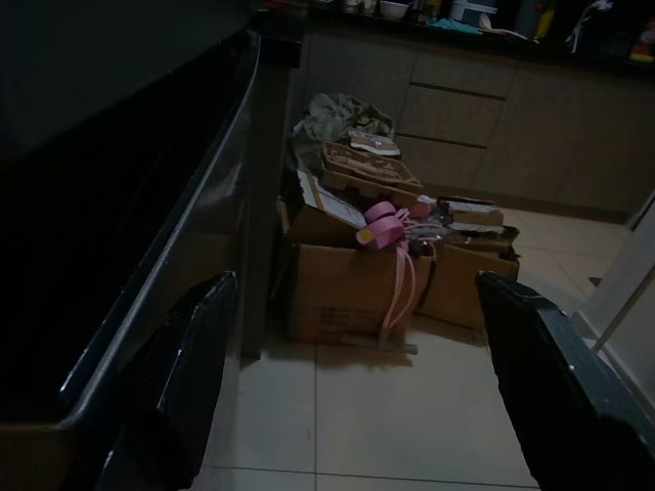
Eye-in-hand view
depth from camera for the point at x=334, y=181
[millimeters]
967 millimetres.

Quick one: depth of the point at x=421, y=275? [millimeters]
936 millimetres.

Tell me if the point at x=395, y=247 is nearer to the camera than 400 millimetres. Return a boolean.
False

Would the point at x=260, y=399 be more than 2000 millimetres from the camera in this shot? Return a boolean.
False

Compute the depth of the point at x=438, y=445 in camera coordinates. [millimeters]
860 millimetres.

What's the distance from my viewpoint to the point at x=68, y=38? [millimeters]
72 millimetres.

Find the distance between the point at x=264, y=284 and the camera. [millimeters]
831 millimetres.

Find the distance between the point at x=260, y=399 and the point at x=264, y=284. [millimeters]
255 millimetres.

